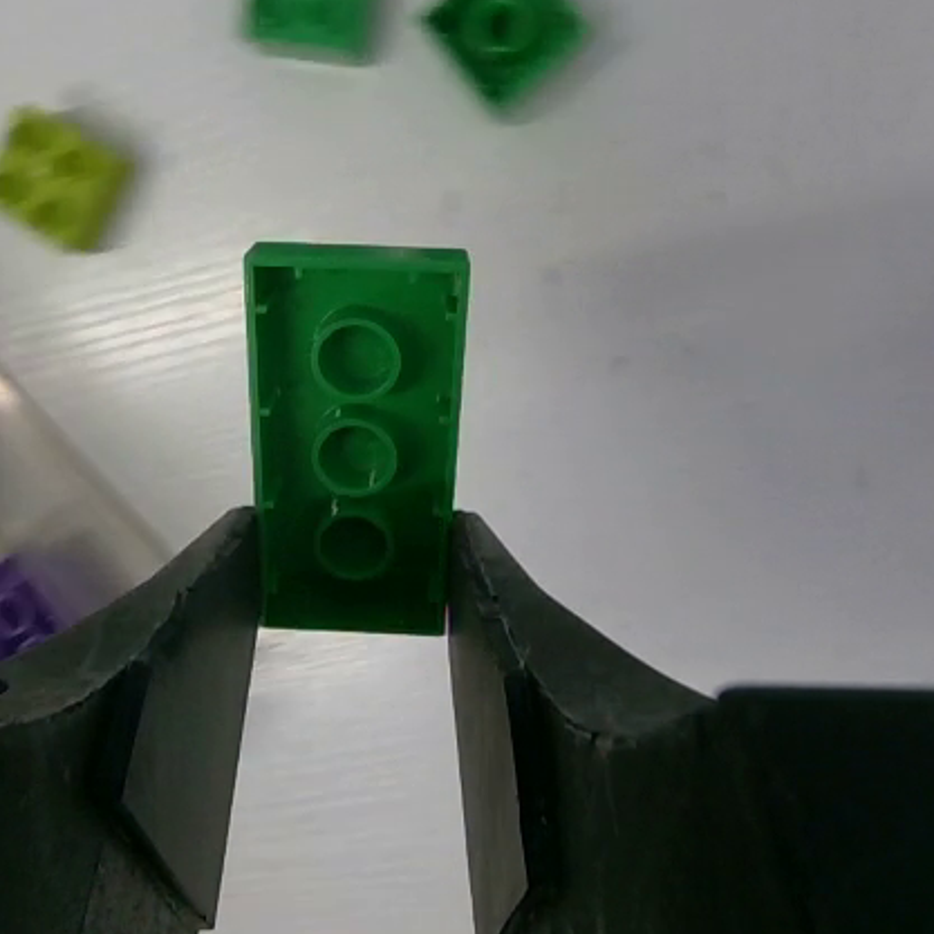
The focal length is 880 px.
Question: How far off is the dark green lego at pixel (505,25) from whoever took this picture?
Answer: 0.223 m.

Question: From this photo, how wide is the long dark green plastic brick at pixel (355,325)?
Answer: 0.031 m.

Question: How far away from the viewer does the long dark green plastic brick at pixel (355,325) sit?
Answer: 0.129 m.

